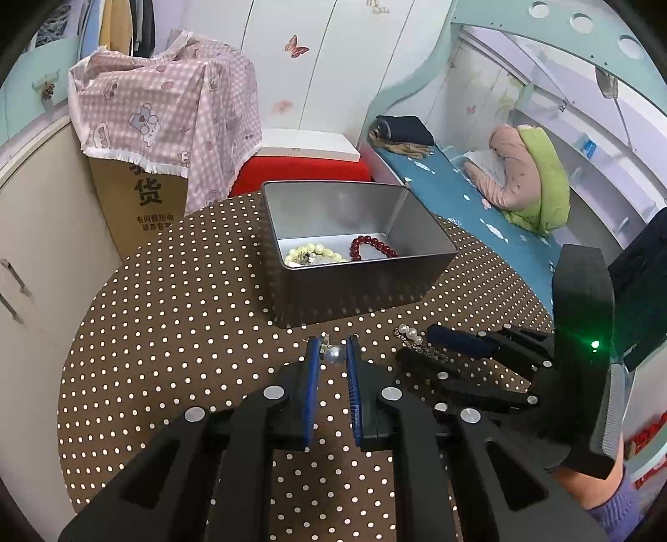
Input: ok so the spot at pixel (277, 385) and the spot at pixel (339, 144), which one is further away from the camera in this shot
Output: Between the spot at pixel (339, 144) and the spot at pixel (277, 385), the one that lies farther from the camera is the spot at pixel (339, 144).
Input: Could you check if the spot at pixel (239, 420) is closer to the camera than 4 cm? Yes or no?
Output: no
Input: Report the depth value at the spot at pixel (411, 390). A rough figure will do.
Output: By my estimate, the spot at pixel (411, 390) is 18 cm from the camera.
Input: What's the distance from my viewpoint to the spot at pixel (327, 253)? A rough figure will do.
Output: Relative to the camera, the spot at pixel (327, 253) sits at a depth of 24 cm.
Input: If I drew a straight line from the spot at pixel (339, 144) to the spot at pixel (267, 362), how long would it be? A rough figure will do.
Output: In the real scene, the spot at pixel (339, 144) and the spot at pixel (267, 362) are separated by 133 cm, point to point.
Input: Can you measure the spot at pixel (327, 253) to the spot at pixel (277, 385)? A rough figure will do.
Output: The estimated distance from the spot at pixel (277, 385) to the spot at pixel (327, 253) is 17 cm.
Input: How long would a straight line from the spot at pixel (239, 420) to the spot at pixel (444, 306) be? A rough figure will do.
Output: distance from the spot at pixel (239, 420) to the spot at pixel (444, 306) is roughly 23 cm
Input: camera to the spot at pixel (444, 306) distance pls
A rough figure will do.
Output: The range from the camera to the spot at pixel (444, 306) is 25 cm.
